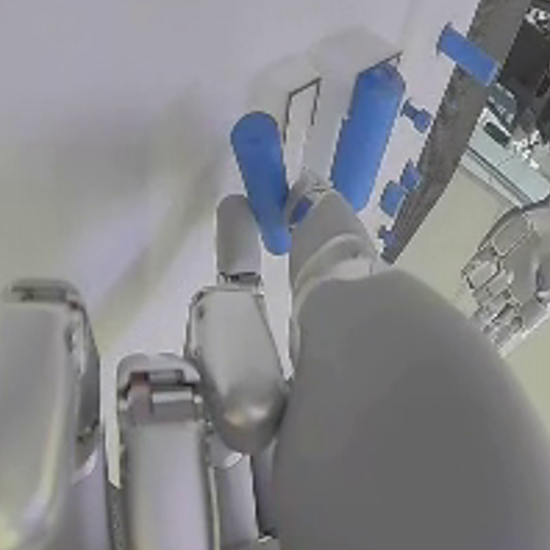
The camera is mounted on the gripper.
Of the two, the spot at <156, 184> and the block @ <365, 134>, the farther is the block @ <365, 134>.
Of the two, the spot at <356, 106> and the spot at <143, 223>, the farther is the spot at <356, 106>.
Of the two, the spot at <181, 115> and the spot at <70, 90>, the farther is the spot at <181, 115>.
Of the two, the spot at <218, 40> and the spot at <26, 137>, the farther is the spot at <218, 40>.
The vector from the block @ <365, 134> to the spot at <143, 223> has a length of 0.097 m.
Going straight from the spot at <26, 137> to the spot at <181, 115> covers 0.048 m.
